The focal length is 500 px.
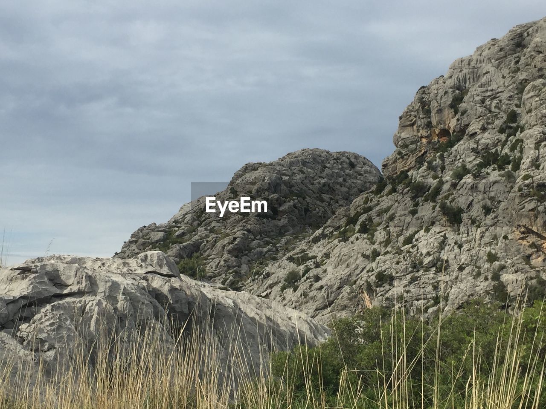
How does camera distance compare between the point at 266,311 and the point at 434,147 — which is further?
the point at 434,147

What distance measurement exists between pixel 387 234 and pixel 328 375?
38.4 meters

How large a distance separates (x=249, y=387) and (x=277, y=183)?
2753 inches

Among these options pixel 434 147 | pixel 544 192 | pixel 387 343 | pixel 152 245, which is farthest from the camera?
pixel 152 245

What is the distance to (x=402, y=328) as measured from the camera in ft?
28.6

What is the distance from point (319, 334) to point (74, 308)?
9428 millimetres

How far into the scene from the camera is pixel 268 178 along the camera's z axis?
75125mm

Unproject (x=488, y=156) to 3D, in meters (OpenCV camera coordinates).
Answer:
(19.78, -4.36, 46.31)

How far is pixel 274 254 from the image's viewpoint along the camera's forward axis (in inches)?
2472

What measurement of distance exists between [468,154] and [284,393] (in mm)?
45874

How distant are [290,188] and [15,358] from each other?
68.0 m

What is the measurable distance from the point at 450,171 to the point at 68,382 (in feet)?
155

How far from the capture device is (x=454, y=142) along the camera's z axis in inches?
2072

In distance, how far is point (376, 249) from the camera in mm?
45688

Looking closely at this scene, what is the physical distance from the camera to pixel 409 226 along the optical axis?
45812mm

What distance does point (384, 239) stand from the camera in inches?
1827

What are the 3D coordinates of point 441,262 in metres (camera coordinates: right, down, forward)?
(13.01, 4.49, 38.94)

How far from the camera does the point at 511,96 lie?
169 feet

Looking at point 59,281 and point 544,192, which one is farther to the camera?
point 544,192

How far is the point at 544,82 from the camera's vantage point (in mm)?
46562

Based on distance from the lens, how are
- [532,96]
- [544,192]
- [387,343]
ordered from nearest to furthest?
[387,343] → [544,192] → [532,96]

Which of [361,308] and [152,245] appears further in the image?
[152,245]

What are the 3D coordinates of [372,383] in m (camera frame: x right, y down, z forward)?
(1.68, 3.03, 8.54)
